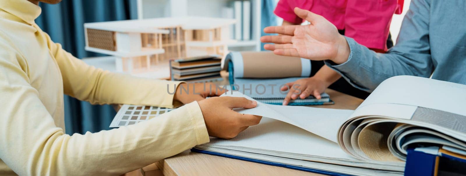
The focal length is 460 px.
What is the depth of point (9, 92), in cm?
82.7
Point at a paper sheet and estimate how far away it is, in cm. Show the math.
Position in the image: (301, 116)
Opposite edges: (222, 95), (341, 124)
Size in the image = sqrt((341 - 222)^2 + (124 - 95)^2) = 122 px
Physical size ≈ 25.2 cm
Depth = focal length * physical size / size in the image = 460 * 25.2 / 122 = 95.0 cm
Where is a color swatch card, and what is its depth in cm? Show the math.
Position in the image: (136, 114)
Opposite edges: (111, 120), (173, 109)
Size in the image = sqrt((173 - 111)^2 + (120 - 109)^2) = 63 px
Physical size ≈ 15.1 cm
Depth = focal length * physical size / size in the image = 460 * 15.1 / 63 = 110.3 cm
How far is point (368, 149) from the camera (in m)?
0.809
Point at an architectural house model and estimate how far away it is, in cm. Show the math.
Position in the image: (157, 40)
Opposite edges: (86, 44), (229, 36)
Size in the image = sqrt((229 - 86)^2 + (44 - 36)^2) = 143 px
Physical size ≈ 57.5 cm
Depth = focal length * physical size / size in the image = 460 * 57.5 / 143 = 185.0 cm
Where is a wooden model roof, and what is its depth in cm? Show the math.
Position in the image: (160, 24)
Opposite edges: (84, 26), (235, 21)
Size in the image = sqrt((235 - 84)^2 + (26 - 21)^2) = 151 px
Physical size ≈ 61.0 cm
Depth = focal length * physical size / size in the image = 460 * 61.0 / 151 = 185.8 cm
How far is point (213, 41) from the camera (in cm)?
186.9
